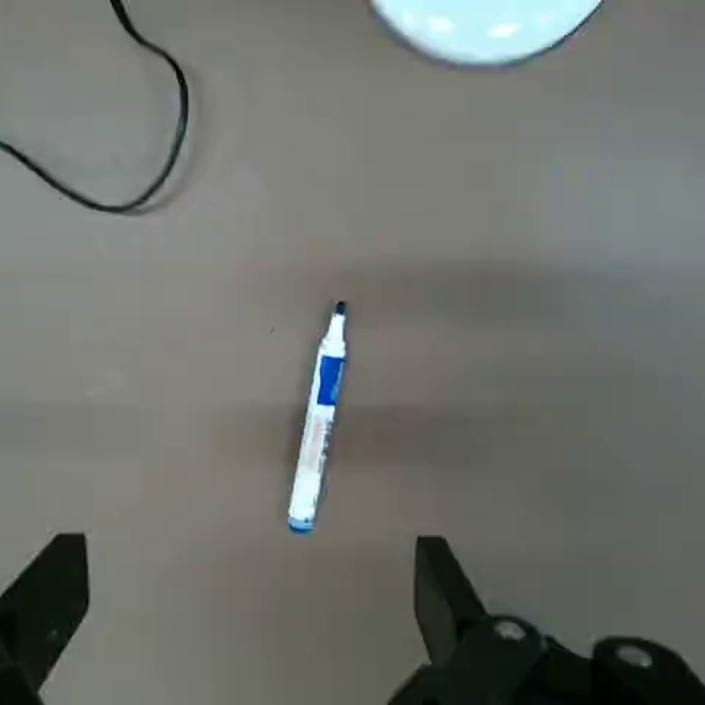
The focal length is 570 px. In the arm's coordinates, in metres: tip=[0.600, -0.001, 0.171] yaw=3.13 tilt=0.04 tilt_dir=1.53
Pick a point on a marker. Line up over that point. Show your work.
Marker: pixel (332, 353)
Spot straight below the gripper: (275, 397)
Offset right in the image ≈ 0.032 m
Offset up in the image ≈ 0.026 m
Image right, in the arm's axes = (cos(yaw), sin(yaw)) = (cos(3.13), sin(3.13)) = (-1.000, 0.012)
Image up, in the arm's axes = (-sin(yaw), cos(yaw)) = (-0.012, -1.000)
Move = offset right * image right + offset up * image up = 0.032 * (-1.000, 0.012) + 0.026 * (-0.012, -1.000) = (-0.032, -0.026) m
Goal = tip + move = (0.600, -0.001) + (-0.032, -0.026) = (0.568, -0.027) m
Distance to move = sqrt((-0.032)^2 + (-0.026)^2) = 0.041 m
Lined up already (within 0.02 m)? 0.041 >= 0.02, so no
